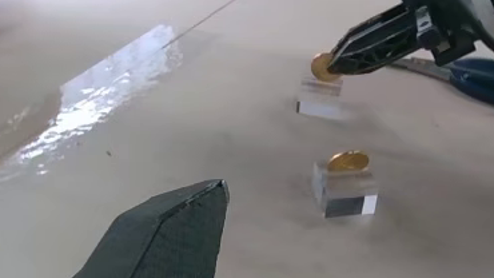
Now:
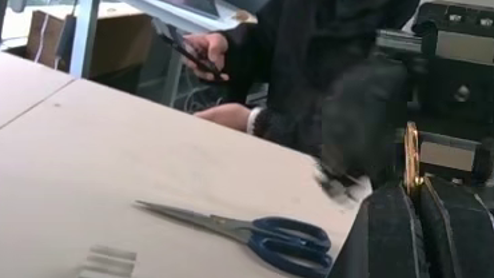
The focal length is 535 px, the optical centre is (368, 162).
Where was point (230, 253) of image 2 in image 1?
[432, 88]
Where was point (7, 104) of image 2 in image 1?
out of view
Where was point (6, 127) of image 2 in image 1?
[233, 2]
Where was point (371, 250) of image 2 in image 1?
on the gripper
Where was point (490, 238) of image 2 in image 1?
on the gripper
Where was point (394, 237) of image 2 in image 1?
on the gripper
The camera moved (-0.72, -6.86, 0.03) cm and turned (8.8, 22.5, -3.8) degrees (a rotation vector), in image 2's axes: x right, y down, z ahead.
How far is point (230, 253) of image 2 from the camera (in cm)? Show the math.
In image 1: (432, 88)
Lens distortion: small
Corrected for the turn = (432, 88) rotated by (-8.8, -22.5, 3.8) degrees = (220, 168)
Shift in y = 168 - 253 = -85 px
Pixels from centre = 168 - 162 = 6 px
Depth = (focal length * move down - pixels from centre * move ahead) / shift = (535 * (-6.86) - 6 * 0.03) / (-85) = (-3670.1 - 0.18) / (-85) = -3670.28 / (-85) = 43.2 cm
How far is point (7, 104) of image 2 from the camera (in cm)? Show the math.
In image 1: out of view, so can't triangulate
Depth ~ 49.8 cm
